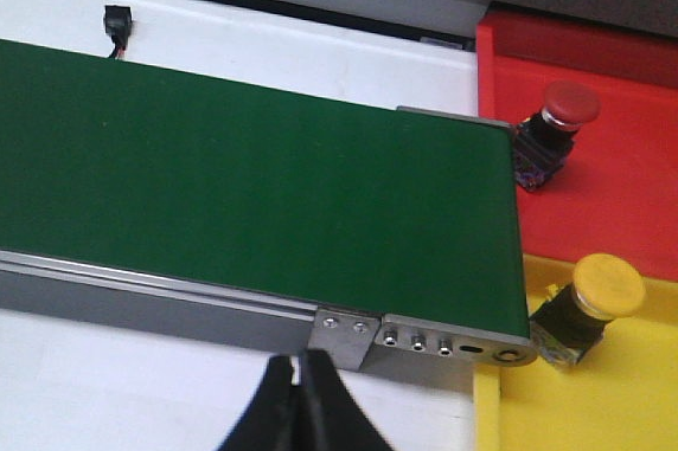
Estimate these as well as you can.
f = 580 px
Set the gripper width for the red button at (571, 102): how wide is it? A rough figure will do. That'd be about 0.04 m.
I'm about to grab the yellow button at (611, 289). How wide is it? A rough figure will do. Roughly 0.04 m.
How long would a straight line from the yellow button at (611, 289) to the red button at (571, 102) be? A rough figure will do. It comes to 0.14 m.
